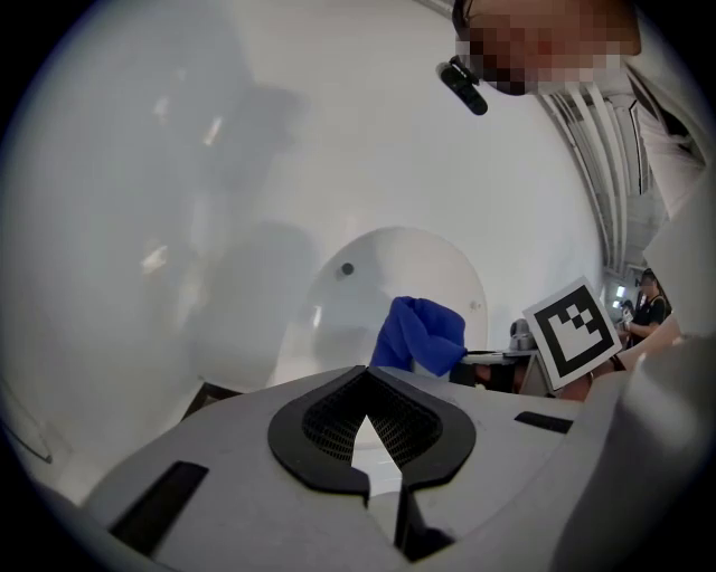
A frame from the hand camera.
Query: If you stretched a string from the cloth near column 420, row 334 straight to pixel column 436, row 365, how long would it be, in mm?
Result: 34 mm
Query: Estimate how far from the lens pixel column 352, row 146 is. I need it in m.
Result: 0.442 m
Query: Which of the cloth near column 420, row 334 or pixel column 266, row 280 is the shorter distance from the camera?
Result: the cloth near column 420, row 334
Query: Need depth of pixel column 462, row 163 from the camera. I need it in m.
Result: 0.530 m
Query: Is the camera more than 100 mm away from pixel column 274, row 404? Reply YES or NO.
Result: NO
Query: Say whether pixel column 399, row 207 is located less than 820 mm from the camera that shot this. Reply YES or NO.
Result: YES
